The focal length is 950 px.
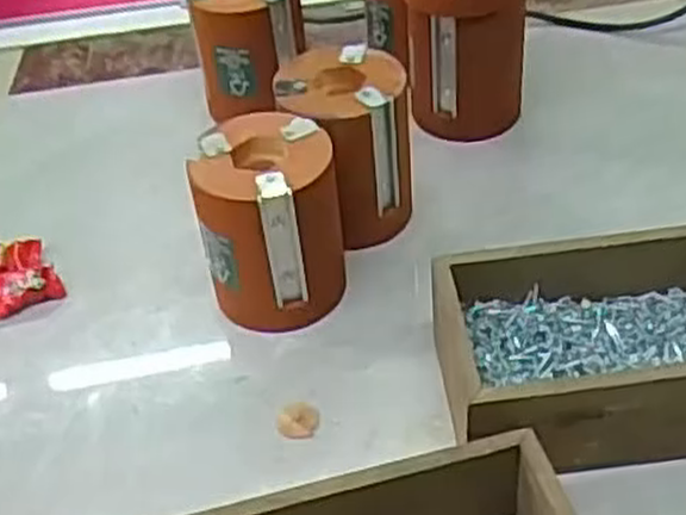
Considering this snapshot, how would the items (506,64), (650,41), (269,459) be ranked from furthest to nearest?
(650,41)
(506,64)
(269,459)

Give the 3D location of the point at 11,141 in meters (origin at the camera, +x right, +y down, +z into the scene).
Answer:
(-0.251, -0.088, 0.723)

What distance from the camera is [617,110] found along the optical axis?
2.260 ft

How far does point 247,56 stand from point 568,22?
0.909 ft

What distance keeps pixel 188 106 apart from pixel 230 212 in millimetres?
248

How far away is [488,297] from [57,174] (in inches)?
13.61

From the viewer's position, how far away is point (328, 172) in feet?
1.661

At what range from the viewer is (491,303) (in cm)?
50.8

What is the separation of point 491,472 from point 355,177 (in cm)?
20.7

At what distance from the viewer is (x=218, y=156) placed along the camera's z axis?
51.6 centimetres

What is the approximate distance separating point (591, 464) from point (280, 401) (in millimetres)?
164

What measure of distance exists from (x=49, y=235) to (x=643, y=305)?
14.92 inches

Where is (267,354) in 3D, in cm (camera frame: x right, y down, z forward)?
(-4.3, 5.5, 54.0)

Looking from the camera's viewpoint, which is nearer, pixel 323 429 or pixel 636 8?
pixel 323 429

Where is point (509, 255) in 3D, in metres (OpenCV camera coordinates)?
(0.087, -0.001, 0.497)

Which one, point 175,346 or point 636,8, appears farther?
point 636,8

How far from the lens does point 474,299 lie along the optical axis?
50.9 cm

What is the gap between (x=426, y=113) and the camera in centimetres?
67.8

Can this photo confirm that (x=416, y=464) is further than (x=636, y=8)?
No

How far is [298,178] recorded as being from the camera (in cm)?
49.2

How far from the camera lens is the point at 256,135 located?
523 mm

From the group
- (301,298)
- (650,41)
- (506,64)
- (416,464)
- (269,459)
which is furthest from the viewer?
(650,41)

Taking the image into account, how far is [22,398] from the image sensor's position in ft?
1.732
